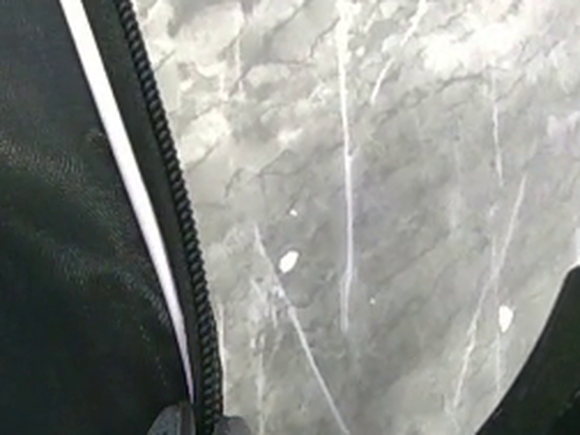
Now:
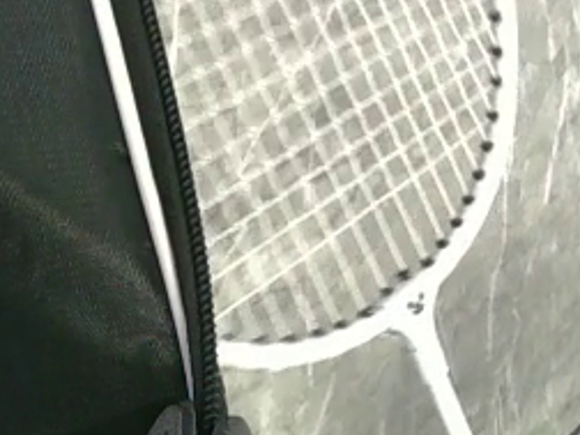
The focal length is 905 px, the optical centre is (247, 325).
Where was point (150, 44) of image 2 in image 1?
moved
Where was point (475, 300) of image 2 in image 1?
out of view
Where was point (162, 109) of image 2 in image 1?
moved
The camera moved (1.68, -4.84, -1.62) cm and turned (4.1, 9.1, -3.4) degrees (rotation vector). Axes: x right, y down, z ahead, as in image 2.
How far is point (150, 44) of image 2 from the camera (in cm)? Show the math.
In image 1: it moved, so can't triangulate
Depth by eye ≈ 17.0 cm
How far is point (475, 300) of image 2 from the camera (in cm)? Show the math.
In image 1: out of view, so can't triangulate
Depth by eye ≈ 45.7 cm
